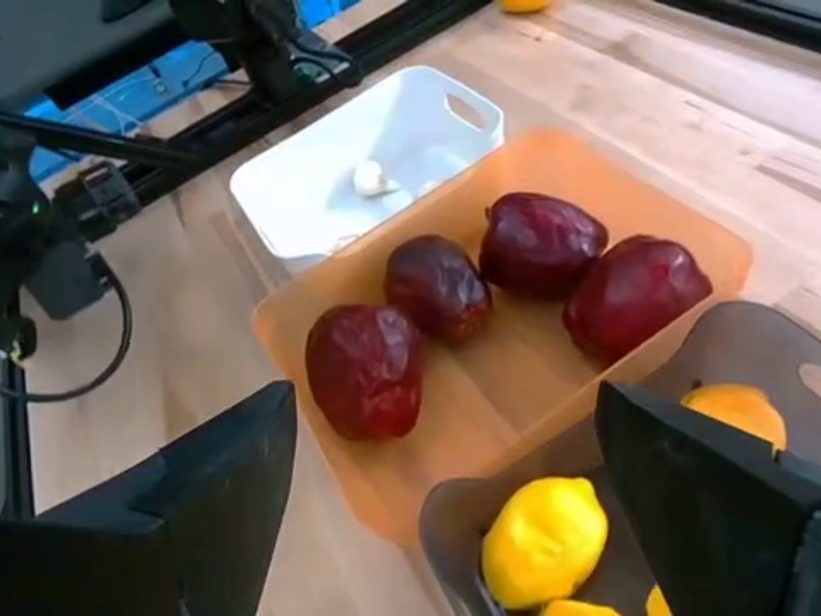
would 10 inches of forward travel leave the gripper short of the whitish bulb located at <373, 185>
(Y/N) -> Y
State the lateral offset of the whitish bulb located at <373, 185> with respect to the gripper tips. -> Estimate: 4.2 centimeters to the left.
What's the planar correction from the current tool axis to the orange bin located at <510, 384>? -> Go 5.5 centimeters to the right and 11.5 centimeters down.
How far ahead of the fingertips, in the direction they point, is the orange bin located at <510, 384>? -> That'd be 22.5 centimeters.
